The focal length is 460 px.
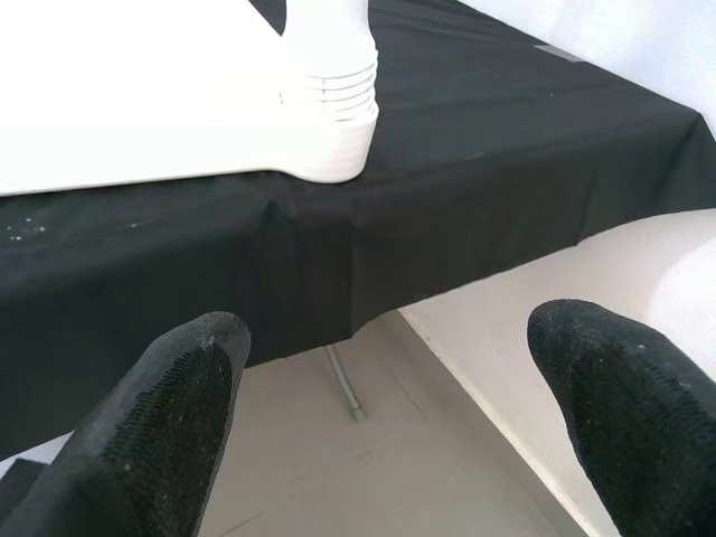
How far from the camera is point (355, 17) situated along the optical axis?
24.7 centimetres

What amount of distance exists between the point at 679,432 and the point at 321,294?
0.880ft

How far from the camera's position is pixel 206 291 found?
0.275 meters

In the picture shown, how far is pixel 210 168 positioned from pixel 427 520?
785mm

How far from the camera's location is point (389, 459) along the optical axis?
0.890 meters

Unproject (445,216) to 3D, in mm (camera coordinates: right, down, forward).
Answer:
(66, -41, 358)

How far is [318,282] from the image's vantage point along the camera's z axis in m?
0.313

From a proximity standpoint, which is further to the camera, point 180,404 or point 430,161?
point 430,161

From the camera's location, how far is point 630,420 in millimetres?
70

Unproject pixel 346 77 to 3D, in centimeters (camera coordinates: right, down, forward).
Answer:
(-0.9, -10.9, 25.9)

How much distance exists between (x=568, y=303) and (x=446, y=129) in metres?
0.304

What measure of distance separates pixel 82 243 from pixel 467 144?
274 mm

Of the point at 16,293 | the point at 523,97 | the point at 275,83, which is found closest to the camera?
the point at 16,293

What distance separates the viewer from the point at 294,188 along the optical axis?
0.283 metres

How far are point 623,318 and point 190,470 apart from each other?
0.261ft

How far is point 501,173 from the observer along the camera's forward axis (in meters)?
0.374

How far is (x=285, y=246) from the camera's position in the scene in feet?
0.948

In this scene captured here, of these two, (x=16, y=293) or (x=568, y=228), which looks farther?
(x=568, y=228)

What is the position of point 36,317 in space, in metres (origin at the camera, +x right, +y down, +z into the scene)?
(-0.167, 0.025, 0.233)

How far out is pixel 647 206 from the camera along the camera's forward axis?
52.1cm

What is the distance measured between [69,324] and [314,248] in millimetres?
145

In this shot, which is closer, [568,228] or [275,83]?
[275,83]

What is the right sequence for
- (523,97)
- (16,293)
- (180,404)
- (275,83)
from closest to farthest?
(180,404) → (16,293) → (275,83) → (523,97)
